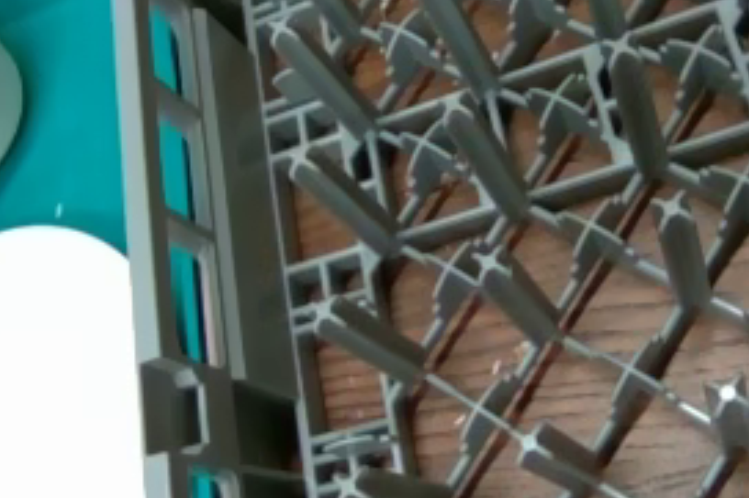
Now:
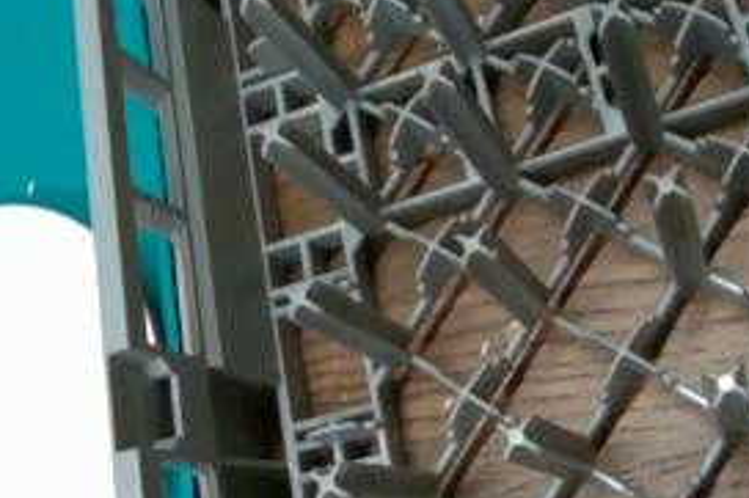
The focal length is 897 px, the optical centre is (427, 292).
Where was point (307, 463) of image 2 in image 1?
[323, 476]
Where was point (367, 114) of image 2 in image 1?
[386, 143]
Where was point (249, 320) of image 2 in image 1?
[269, 338]
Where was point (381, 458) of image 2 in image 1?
[396, 469]
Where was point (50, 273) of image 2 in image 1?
[78, 293]
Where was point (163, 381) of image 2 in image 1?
[191, 390]
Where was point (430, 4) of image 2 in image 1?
[449, 39]
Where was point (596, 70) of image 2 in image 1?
[604, 103]
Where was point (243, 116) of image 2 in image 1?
[267, 145]
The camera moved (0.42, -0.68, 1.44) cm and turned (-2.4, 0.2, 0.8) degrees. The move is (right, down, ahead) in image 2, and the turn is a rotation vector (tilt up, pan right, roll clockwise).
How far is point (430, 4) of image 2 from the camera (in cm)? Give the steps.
In image 1: (449, 39)
Lens distortion: small
Without the rotation = (449, 39) rotated by (2.4, -0.2, -0.8) degrees = (442, -2)
Disparity in x = 442 − 430 = 12 px
Pixels from centre = 442 − 427 = 15 px
Depth = (focal length × move right − pixels from centre × move ahead) ÷ disparity = (897 × 0.42 − 15 × 1.44) ÷ 12 = (376.74 − 21.6) ÷ 12 = 355.14 ÷ 12 = 29.6 cm
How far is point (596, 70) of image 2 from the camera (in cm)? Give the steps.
In image 1: (604, 103)
Lens distortion: small
Without the rotation = (604, 103) rotated by (2.4, -0.2, -0.8) degrees = (600, 61)
Disparity in y = 61 − 70 = -9 px, too small to triangulate
Depth by eye ≈ 32.5 cm
